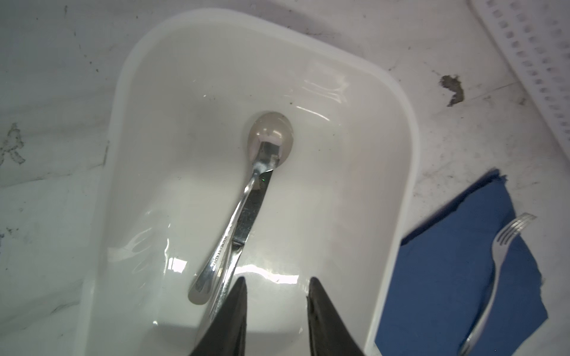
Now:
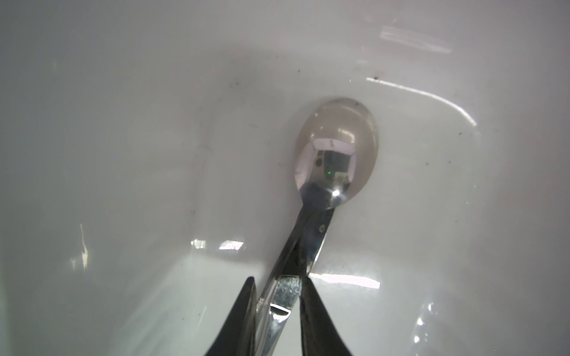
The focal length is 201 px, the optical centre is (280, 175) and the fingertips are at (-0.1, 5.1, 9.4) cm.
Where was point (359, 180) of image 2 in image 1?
[284, 157]
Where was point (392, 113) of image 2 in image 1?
[300, 122]
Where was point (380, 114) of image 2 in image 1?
[294, 122]
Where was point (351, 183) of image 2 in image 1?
[279, 159]
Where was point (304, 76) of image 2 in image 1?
[252, 98]
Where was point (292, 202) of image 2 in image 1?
[245, 170]
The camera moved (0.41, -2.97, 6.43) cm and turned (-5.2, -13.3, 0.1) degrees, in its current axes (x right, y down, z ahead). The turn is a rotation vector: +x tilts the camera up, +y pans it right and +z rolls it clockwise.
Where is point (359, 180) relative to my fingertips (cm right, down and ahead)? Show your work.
Match in image 1: (284, 157)
Lens distortion: small, but non-square pixels can throw off triangulation
Estimated depth ≈ 9.4 cm
Right of the camera = (x − centre x) × depth ÷ focal length = (359 − 280) × 9.4 ÷ 201 = 3.7 cm
Down from the camera = (y − centre y) × depth ÷ focal length = (180 − 175) × 9.4 ÷ 201 = 0.2 cm
From the fingertips = (right, down, depth) − fingertips = (3.7, 0.2, 9.4) − (-0.1, 5.1, 9.4) = (3.8, -4.9, 0.0) cm
Between the fingers? no
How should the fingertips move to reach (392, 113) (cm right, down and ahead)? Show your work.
Match in image 1: (300, 122)
Lens distortion: small
With the camera's turn undone = (300, 122) rotated by (5.2, 13.3, -0.1) degrees = (350, 98)
Shift in x = 350 − 392 = -42 px
Pixels from centre = 350 − 280 = 70 px
Depth = (focal length × move right − pixels from centre × move ahead) ÷ shift = (201 × 0.41 − 70 × 6.43) ÷ (-42) = (82.41 − 450.1) ÷ (-42) = -367.69 ÷ (-42) = 8.8 cm
Right of the camera ≈ 4.9 cm
Down from the camera ≈ -2.5 cm
From the fingertips = (right, down, depth) − fingertips = (4.9, -2.5, 8.8) − (-0.1, 5.1, 9.4) = (5.0, -7.6, -0.6) cm
Between the fingers? no
